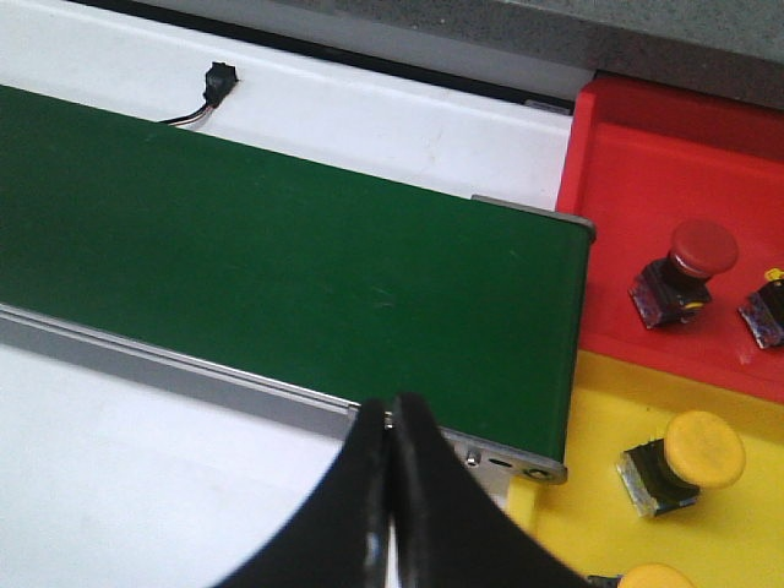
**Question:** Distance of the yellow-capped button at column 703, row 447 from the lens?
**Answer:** ~11.4 inches

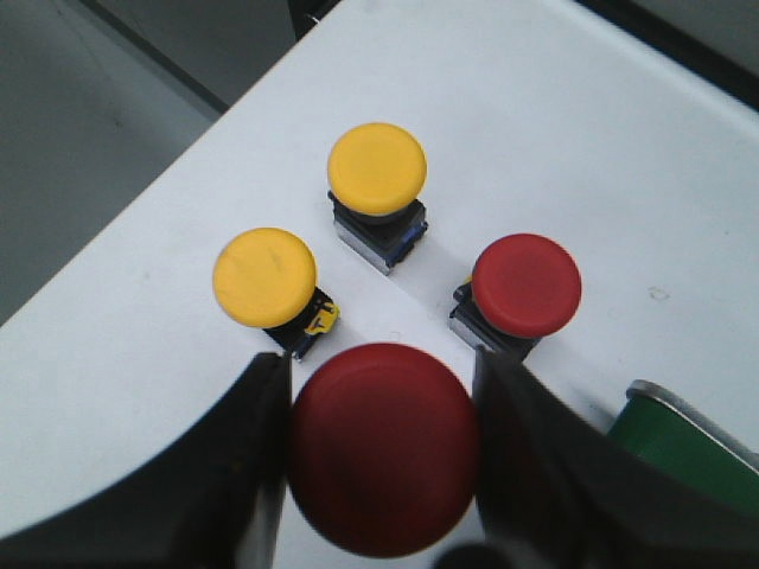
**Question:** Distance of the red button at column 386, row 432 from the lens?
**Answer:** ~4.1 inches

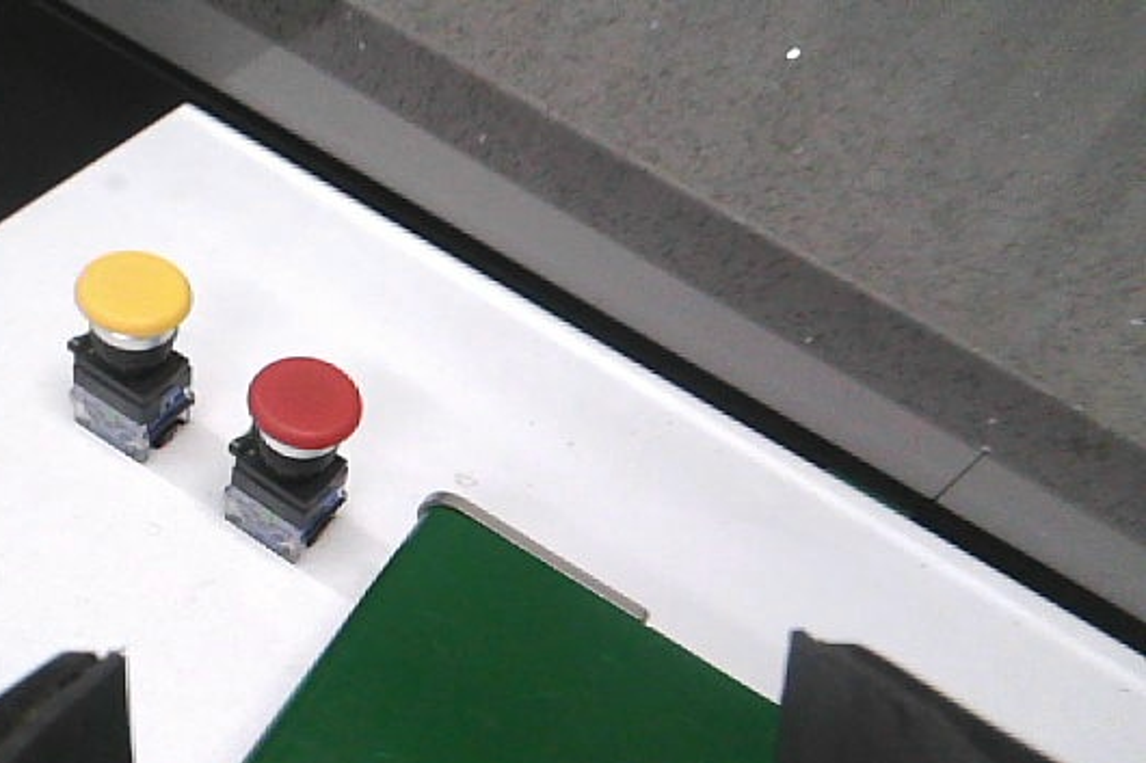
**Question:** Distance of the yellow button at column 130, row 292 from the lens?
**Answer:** ~14.2 inches

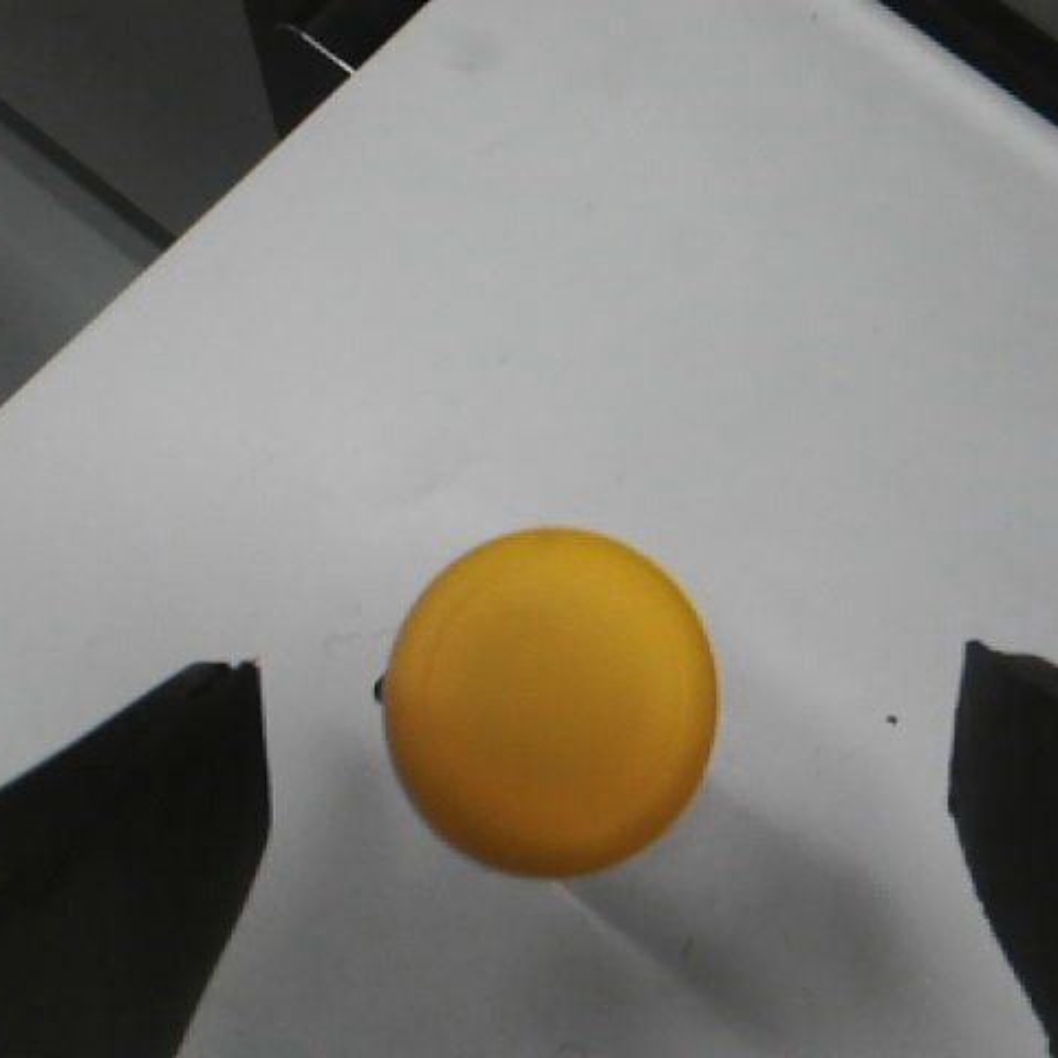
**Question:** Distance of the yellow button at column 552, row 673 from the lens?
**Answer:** ~4.9 inches

